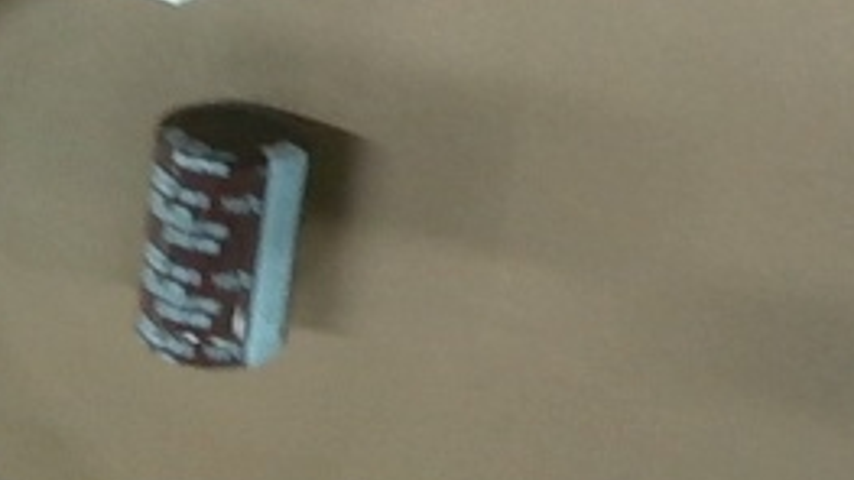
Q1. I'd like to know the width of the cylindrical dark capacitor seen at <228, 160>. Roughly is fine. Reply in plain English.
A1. Just about 3cm.

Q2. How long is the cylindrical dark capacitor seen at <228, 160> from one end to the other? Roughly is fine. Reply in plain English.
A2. Somewhere around 5cm.

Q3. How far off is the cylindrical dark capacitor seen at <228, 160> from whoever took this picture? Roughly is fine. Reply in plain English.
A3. It's about 23cm away.

